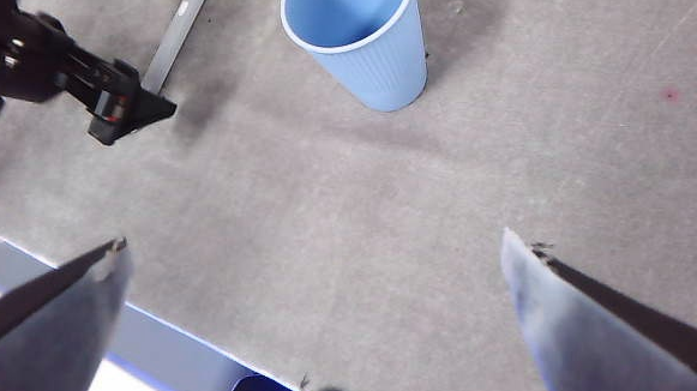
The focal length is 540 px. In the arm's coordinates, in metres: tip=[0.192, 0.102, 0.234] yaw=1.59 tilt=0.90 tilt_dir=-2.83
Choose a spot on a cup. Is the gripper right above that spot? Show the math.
Cup: at (361, 25)
Where the gripper would land: (445, 359)
Offset right in the picture ≈ -0.034 m
Offset up in the picture ≈ 0.227 m
Picture right, in the arm's axes = (cos(yaw), sin(yaw)) = (cos(1.59), sin(1.59)) = (-0.019, 1.000)
Picture up, in the arm's axes = (-sin(yaw), cos(yaw)) = (-1.000, -0.019)
Move = offset right × picture right + offset up × picture up = -0.034 × (-0.019, 1.000) + 0.227 × (-1.000, -0.019) = (-0.226, -0.038) m
Target = tip + move = (0.192, 0.102) + (-0.226, -0.038) = (-0.034, 0.064) m
Distance to move = √((-0.226)² + (-0.038)²) = 0.229 m
Lined up (within 0.02 m)? 0.229 ≥ 0.02, so no
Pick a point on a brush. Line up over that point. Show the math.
Brush: at (186, 25)
Where the gripper would land: (445, 359)
Offset right in the picture ≈ -0.210 m
Offset up in the picture ≈ 0.297 m
Picture right, in the arm's axes = (cos(yaw), sin(yaw)) = (cos(1.59), sin(1.59)) = (-0.019, 1.000)
Picture up, in the arm's axes = (-sin(yaw), cos(yaw)) = (-1.000, -0.019)
Move = offset right × picture right + offset up × picture up = -0.210 × (-0.019, 1.000) + 0.297 × (-1.000, -0.019) = (-0.293, -0.216) m
Target = tip + move = (0.192, 0.102) + (-0.293, -0.216) = (-0.101, -0.114) m
Distance to move = √((-0.293)² + (-0.216)²) = 0.364 m
Already lined up (within 0.02 m)? 0.364 ≥ 0.02, so no
